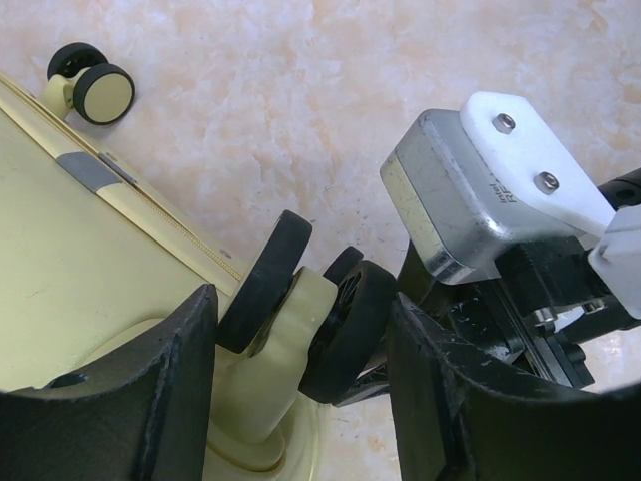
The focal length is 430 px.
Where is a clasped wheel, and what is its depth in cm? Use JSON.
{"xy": [90, 87], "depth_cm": 35.6}
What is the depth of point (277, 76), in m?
0.378
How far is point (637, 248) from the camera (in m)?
0.097
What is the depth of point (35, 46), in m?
0.426
